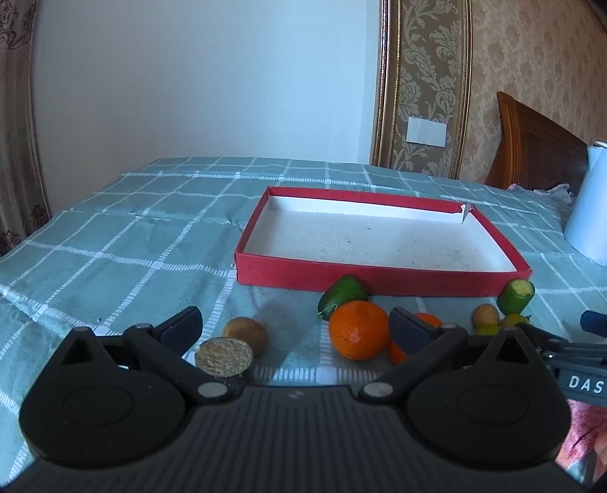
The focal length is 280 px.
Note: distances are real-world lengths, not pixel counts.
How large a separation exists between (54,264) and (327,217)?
374 mm

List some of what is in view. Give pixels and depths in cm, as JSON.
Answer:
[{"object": "empty red box", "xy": [379, 281], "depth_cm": 23.8}, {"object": "orange", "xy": [359, 329], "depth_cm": 17.4}]

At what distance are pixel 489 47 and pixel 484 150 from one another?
48.3 cm

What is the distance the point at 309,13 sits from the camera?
2.292 feet

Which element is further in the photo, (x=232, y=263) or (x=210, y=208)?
(x=210, y=208)

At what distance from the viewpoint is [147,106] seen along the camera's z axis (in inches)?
30.04

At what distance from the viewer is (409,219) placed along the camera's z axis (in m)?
0.398

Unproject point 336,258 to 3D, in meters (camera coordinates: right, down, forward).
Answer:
(0.043, 0.019, 0.300)

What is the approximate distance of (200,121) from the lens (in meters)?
0.823

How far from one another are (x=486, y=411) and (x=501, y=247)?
1.116 feet

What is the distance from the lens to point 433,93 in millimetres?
807

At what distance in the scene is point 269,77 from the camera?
79.0cm

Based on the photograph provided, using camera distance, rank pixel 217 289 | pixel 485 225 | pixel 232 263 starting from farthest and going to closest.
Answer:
pixel 485 225
pixel 232 263
pixel 217 289

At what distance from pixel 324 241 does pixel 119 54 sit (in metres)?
0.929

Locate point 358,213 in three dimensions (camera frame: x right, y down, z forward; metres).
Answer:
(0.090, -0.039, 0.401)

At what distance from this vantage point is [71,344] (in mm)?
67

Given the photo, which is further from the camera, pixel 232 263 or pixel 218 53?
pixel 218 53

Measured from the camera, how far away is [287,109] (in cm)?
85.0
